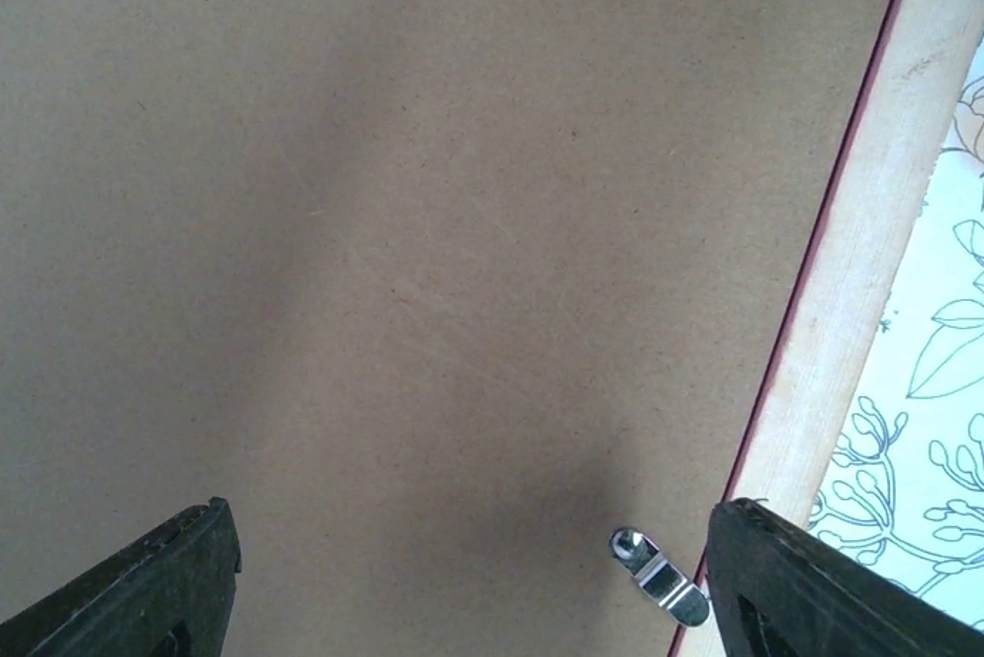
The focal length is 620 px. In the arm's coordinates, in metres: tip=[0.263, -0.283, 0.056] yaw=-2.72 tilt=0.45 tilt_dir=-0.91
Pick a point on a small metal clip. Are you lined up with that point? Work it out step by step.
Small metal clip: at (665, 585)
Spot straight below the gripper: (488, 473)
Offset right in the image ~ 0.036 m
Offset up in the image ~ -0.020 m
Image right, in the arm's axes = (cos(yaw), sin(yaw)) = (cos(-2.72), sin(-2.72)) = (-0.912, -0.409)
Image up, in the arm's axes = (-sin(yaw), cos(yaw)) = (0.409, -0.912)
Move = offset right * image right + offset up * image up = 0.036 * (-0.912, -0.409) + (-0.020) * (0.409, -0.912) = (-0.041, 0.004) m
Target = tip + move = (0.263, -0.283) + (-0.041, 0.004) = (0.222, -0.279) m
Distance to move = sqrt((-0.041)**2 + 0.004**2) = 0.041 m
Lined up (within 0.02 m)? 0.041 >= 0.02, so no
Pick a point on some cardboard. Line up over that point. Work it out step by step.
Cardboard: at (326, 247)
Spot straight below the gripper: (488, 473)
Offset right in the image ~ -0.035 m
Offset up in the image ~ 0.050 m
Image right, in the arm's axes = (cos(yaw), sin(yaw)) = (cos(-2.72), sin(-2.72)) = (-0.912, -0.409)
Image up, in the arm's axes = (-sin(yaw), cos(yaw)) = (0.409, -0.912)
Move = offset right * image right + offset up * image up = -0.035 * (-0.912, -0.409) + 0.050 * (0.409, -0.912) = (0.052, -0.031) m
Target = tip + move = (0.263, -0.283) + (0.052, -0.031) = (0.315, -0.314) m
Distance to move = sqrt(0.052**2 + (-0.031)**2) = 0.061 m
Lined up before the move (within 0.02 m)? 0.061 >= 0.02, so no
